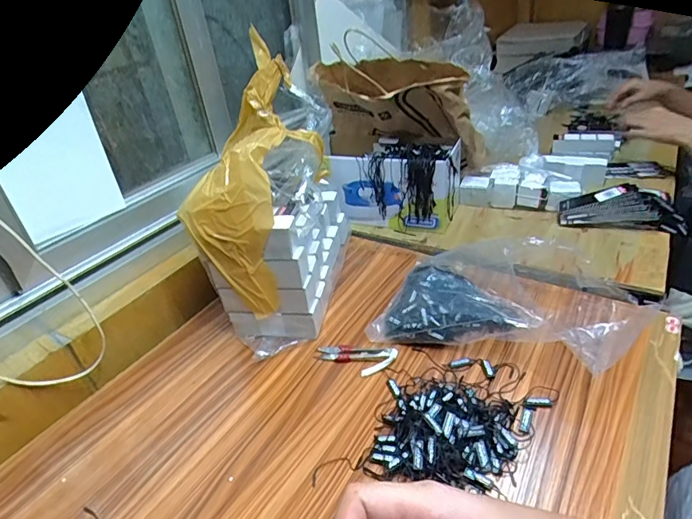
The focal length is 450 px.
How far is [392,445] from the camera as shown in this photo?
0.464 m

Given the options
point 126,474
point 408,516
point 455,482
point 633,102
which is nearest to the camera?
point 408,516

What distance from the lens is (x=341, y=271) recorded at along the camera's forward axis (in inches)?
29.11

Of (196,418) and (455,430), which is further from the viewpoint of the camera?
(196,418)

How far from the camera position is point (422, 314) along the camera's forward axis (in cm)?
58.0

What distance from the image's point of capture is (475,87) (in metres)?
0.894

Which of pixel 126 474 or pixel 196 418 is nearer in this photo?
pixel 126 474

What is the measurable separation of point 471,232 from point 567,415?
0.387 metres

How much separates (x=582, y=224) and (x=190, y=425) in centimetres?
67.9

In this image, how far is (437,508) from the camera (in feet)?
0.693

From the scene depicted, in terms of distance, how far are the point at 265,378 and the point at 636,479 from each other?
1.340 ft

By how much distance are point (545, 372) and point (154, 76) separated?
70.8 cm

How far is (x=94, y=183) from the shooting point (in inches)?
24.81

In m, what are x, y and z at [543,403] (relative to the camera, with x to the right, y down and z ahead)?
(0.218, 0.159, 0.494)

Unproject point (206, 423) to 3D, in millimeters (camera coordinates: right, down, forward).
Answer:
(-163, 192, 524)

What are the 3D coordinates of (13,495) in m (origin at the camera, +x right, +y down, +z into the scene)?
(-0.357, 0.254, 0.482)

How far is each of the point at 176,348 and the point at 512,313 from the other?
46.4 centimetres

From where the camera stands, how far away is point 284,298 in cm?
59.4

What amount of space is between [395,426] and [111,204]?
0.501 meters

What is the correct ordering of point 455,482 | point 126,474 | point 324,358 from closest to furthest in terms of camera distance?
point 455,482, point 126,474, point 324,358

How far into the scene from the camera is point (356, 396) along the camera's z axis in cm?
54.0

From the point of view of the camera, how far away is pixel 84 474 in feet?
1.599
